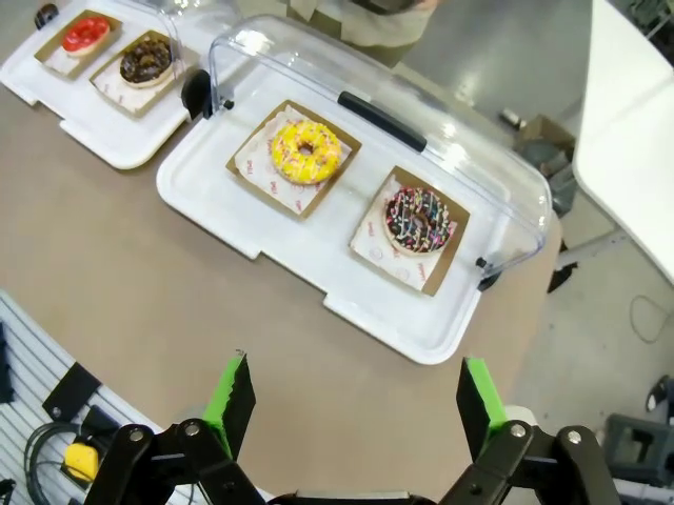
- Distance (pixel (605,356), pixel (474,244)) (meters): 1.614
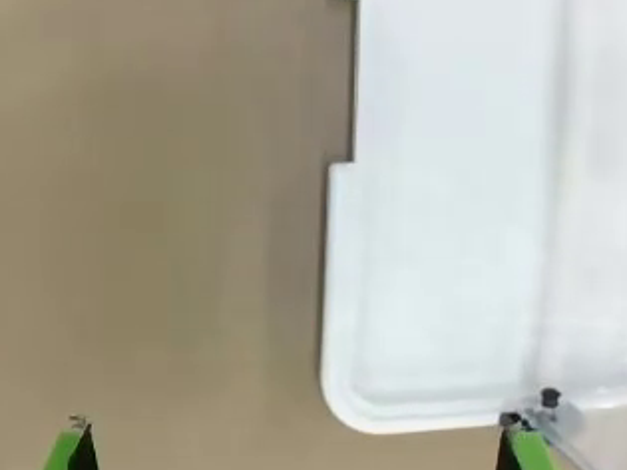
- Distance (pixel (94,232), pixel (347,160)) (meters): 0.167
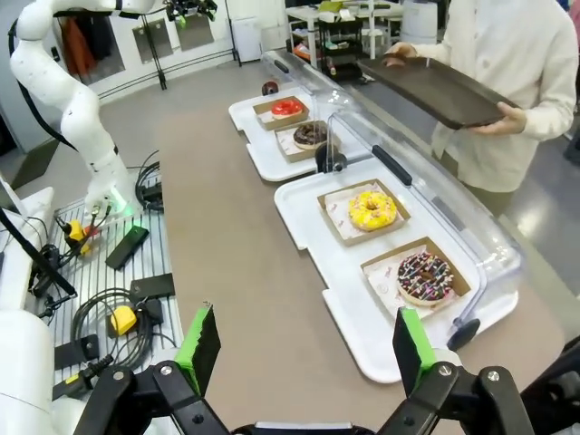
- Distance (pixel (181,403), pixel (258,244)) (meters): 0.569
